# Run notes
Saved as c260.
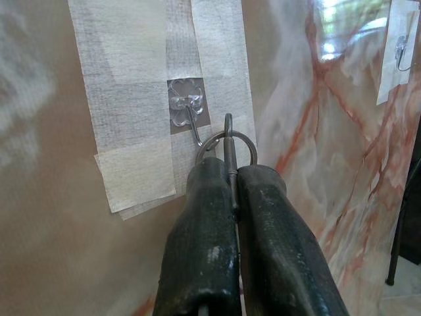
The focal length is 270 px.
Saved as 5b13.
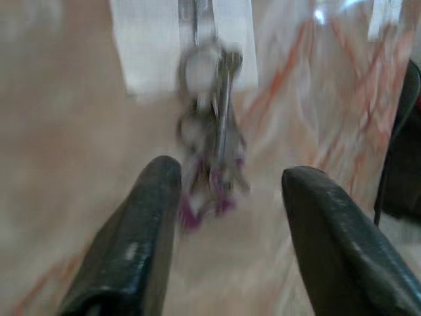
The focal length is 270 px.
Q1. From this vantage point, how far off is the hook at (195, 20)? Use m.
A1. 0.136

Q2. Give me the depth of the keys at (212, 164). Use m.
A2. 0.172

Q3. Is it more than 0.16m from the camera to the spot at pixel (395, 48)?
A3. Yes.

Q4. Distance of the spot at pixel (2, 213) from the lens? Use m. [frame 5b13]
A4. 0.104

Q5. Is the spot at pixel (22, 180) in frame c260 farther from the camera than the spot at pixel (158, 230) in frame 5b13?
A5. Yes.

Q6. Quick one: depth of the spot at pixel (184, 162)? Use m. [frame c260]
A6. 0.129

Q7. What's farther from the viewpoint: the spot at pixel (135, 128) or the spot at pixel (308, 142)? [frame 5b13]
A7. spot at pixel (308, 142)

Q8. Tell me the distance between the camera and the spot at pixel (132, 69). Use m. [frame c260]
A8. 0.104

